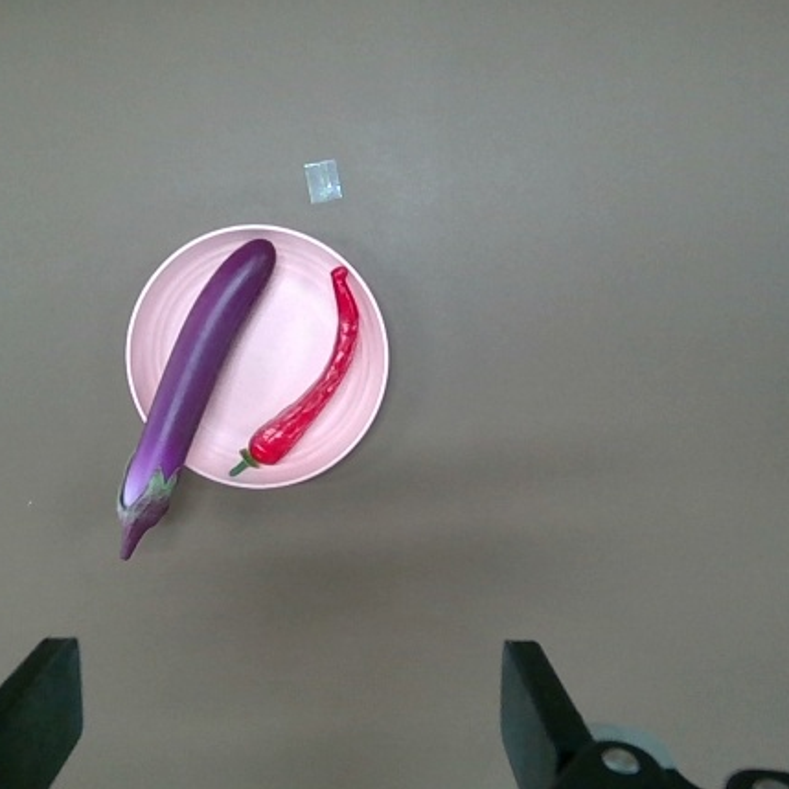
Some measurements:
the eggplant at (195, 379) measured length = 23.4 centimeters.
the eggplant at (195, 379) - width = 3.8 centimeters.
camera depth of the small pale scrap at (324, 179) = 54.3 centimeters.
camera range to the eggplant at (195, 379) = 51.4 centimeters.
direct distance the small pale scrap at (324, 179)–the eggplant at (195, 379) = 18.1 centimeters.
